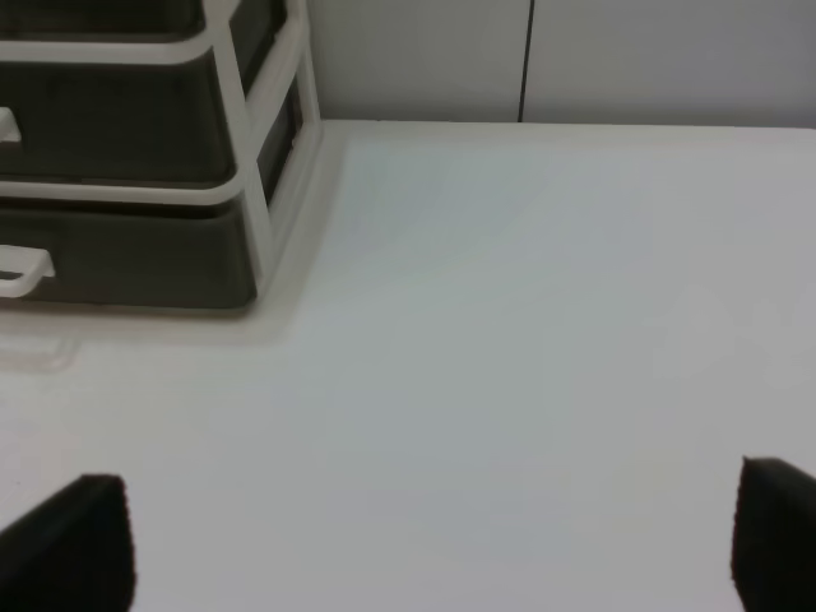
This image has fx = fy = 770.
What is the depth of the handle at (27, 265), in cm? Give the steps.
Actual span: about 2.9 cm
Edge pixels: (27, 247), (27, 293)
Span in pixels = 293 - 247 = 46 px
Distance from the camera = focal length * actual span / span in pixels = 770 * 2.9 / 46 = 48.5 cm
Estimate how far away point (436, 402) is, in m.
0.466
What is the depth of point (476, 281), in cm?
53.9
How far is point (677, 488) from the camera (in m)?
0.426
